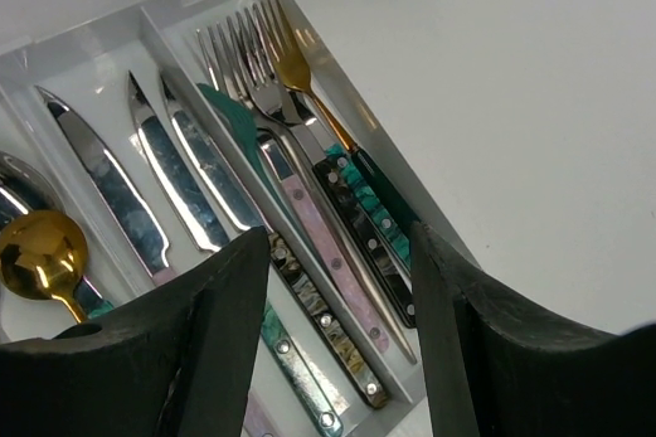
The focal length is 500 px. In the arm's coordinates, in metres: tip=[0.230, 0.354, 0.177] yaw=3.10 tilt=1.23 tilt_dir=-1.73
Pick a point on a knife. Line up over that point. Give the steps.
Knife: pixel (131, 212)
Going straight down, the gripper lands at: (267, 287)
Offset right in the image ≈ -0.076 m
Offset up in the image ≈ 0.037 m
Image right, in the arm's axes = (cos(yaw), sin(yaw)) = (cos(3.10), sin(3.10)) = (-0.999, 0.042)
Image up, in the arm's axes = (-sin(yaw), cos(yaw)) = (-0.042, -0.999)
Move = offset right * image right + offset up * image up = -0.076 * (-0.999, 0.042) + 0.037 * (-0.042, -0.999) = (0.074, -0.040) m
New position = tip + move = (0.230, 0.354) + (0.074, -0.040) = (0.304, 0.314) m
Distance to move = sqrt(0.074^2 + (-0.040)^2) = 0.084 m
Lined up before the move (within 0.02 m)? 0.084 >= 0.02, so no
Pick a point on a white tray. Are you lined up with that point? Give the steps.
White tray: pixel (83, 64)
Going straight down, the gripper lands at: (267, 287)
Offset right in the image ≈ -0.111 m
Offset up in the image ≈ 0.118 m
Image right, in the arm's axes = (cos(yaw), sin(yaw)) = (cos(3.10), sin(3.10)) = (-0.999, 0.042)
Image up, in the arm's axes = (-sin(yaw), cos(yaw)) = (-0.042, -0.999)
Move = offset right * image right + offset up * image up = -0.111 * (-0.999, 0.042) + 0.118 * (-0.042, -0.999) = (0.106, -0.123) m
New position = tip + move = (0.230, 0.354) + (0.106, -0.123) = (0.336, 0.231) m
Distance to move = sqrt(0.106^2 + (-0.123)^2) = 0.162 m
Lined up (within 0.02 m)? 0.162 >= 0.02, so no
